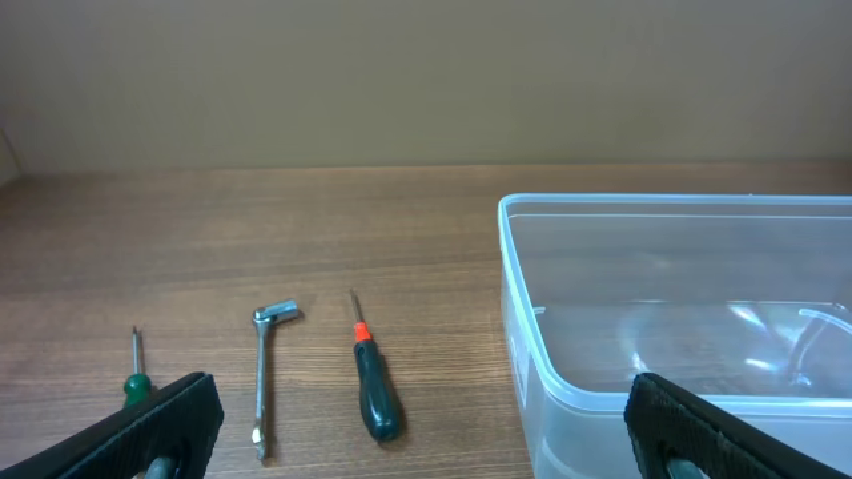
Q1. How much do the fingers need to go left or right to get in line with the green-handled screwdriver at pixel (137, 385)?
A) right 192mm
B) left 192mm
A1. B

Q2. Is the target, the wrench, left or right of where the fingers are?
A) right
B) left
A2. B

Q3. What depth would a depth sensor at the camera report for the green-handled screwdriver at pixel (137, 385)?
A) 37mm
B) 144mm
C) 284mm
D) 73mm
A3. C

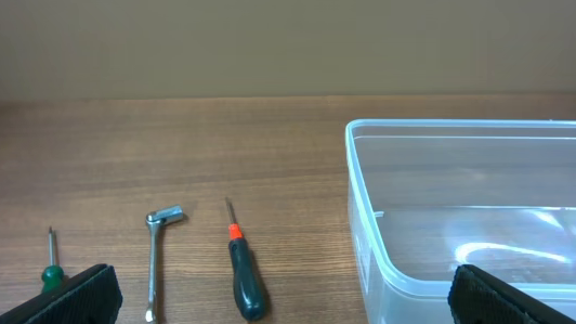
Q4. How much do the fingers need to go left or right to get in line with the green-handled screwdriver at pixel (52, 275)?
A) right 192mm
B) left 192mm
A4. B

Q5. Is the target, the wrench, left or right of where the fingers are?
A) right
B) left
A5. B

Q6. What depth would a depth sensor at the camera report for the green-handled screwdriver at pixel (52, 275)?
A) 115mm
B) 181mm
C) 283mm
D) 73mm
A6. C

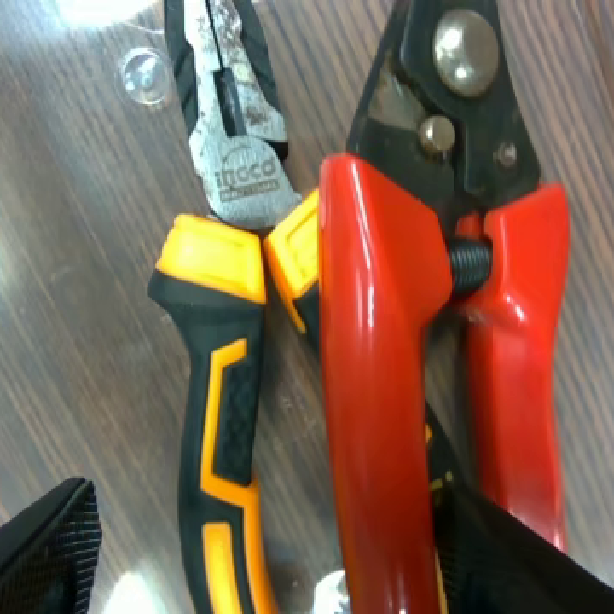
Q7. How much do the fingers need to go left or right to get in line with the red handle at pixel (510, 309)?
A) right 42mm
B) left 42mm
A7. A

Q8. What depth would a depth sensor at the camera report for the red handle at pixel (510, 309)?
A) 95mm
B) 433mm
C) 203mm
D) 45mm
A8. A

